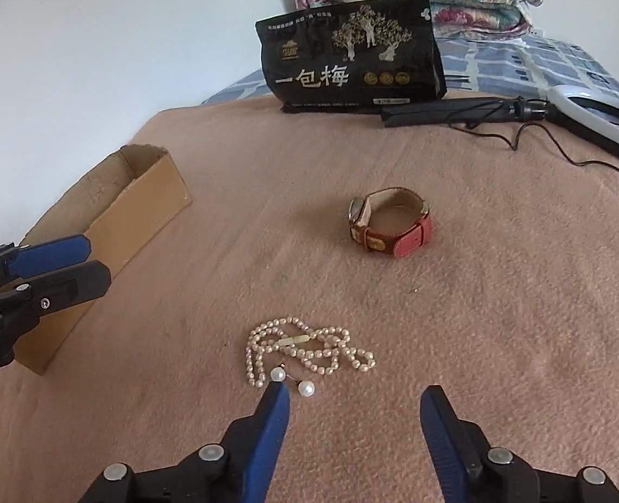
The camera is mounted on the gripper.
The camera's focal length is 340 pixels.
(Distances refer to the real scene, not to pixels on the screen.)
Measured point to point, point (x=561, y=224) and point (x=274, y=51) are 40.9 centimeters apart.
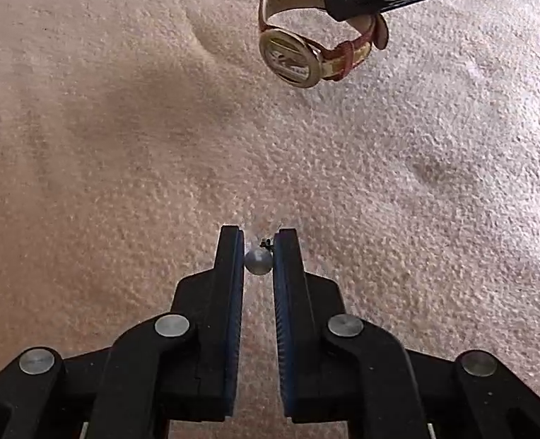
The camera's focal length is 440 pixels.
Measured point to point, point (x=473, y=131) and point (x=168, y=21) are 17.9 centimeters apart.
